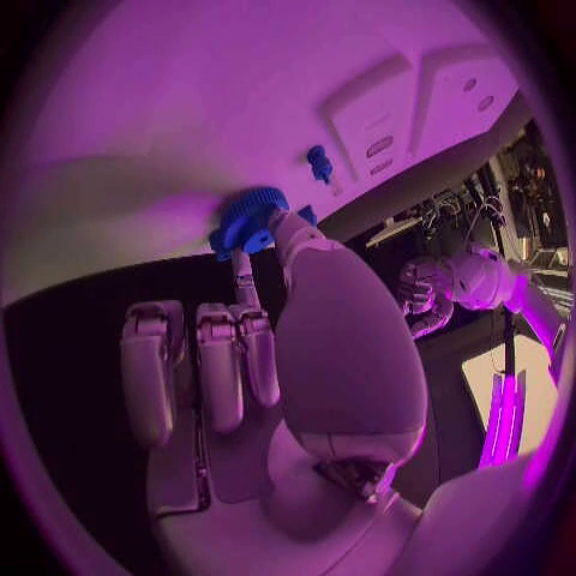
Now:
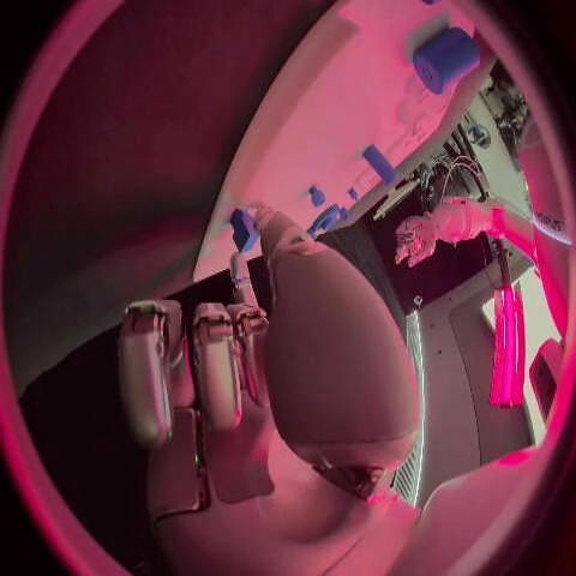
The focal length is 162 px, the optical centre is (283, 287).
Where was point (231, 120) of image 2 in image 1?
out of view
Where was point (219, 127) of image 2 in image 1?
out of view
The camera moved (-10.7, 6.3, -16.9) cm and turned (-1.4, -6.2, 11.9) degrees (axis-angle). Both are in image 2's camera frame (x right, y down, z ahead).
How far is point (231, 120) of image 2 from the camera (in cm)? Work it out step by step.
In image 1: out of view, so can't triangulate
Depth ≈ 6.3 cm
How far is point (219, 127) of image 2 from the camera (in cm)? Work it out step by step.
In image 1: out of view, so can't triangulate
Depth ≈ 6.2 cm
